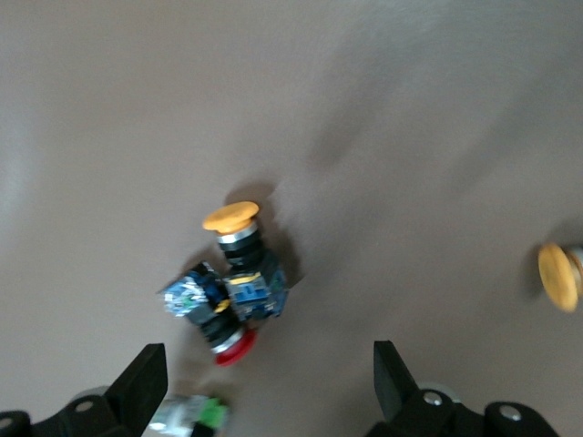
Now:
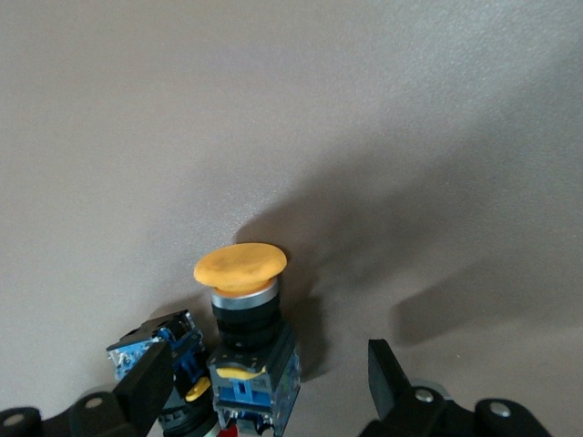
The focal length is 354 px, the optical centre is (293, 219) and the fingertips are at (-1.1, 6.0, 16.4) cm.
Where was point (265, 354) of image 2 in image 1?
[258, 266]
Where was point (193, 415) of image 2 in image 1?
[223, 322]
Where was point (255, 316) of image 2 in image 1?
[246, 243]
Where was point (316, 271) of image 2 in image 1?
[281, 212]
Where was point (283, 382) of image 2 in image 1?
[274, 285]
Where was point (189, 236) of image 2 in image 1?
[194, 209]
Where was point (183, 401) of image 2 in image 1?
[215, 314]
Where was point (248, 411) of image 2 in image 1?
[255, 305]
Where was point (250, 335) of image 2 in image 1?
[246, 256]
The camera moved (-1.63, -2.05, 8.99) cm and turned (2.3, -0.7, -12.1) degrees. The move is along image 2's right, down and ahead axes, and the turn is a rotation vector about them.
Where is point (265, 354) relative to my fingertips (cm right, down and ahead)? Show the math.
In image 1: (258, 266)
Lens distortion: small
Corrected for the turn = (258, 266) rotated by (-2.3, 0.7, 12.1) degrees = (252, 272)
Shift in y = 272 - 354 = -82 px
Pixels from centre = 272 - 219 = 53 px
Depth = (focal length * move down - pixels from centre * move ahead) / shift = (354 * (-2.05) - 53 * 8.99) / (-82) = (-725.7 - 476.47) / (-82) = -1202.17 / (-82) = 14.7 cm
Right of the camera = (x - centre x) * depth / focal length = (265 - 293) * 14.7 / 354 = -1.2 cm
Down from the camera = (y - centre y) * depth / focal length = (354 - 219) * 14.7 / 354 = 5.6 cm
From the fingertips = (right, down, depth) - fingertips = (-1.2, 5.6, 14.7) - (-1.1, 6.0, 16.4) = (-0.1, -0.4, -1.7) cm
Between the fingers? yes
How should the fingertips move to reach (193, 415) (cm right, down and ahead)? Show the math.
In image 1: (223, 322)
Lens distortion: small
Corrected for the turn = (223, 322) rotated by (-2.3, 0.7, 12.1) degrees = (205, 320)
Shift in y = 320 - 415 = -95 px
Pixels from centre = 320 - 219 = 101 px
Depth = (focal length * move down - pixels from centre * move ahead) / shift = (354 * (-2.05) - 101 * 8.99) / (-95) = (-725.7 - 907.99) / (-95) = -1633.69 / (-95) = 17.2 cm
Right of the camera = (x - centre x) * depth / focal length = (193 - 293) * 17.2 / 354 = -4.9 cm
Down from the camera = (y - centre y) * depth / focal length = (415 - 219) * 17.2 / 354 = 9.5 cm
From the fingertips = (right, down, depth) - fingertips = (-4.9, 9.5, 17.2) - (-1.1, 6.0, 16.4) = (-3.8, 3.5, 0.8) cm
Between the fingers? no
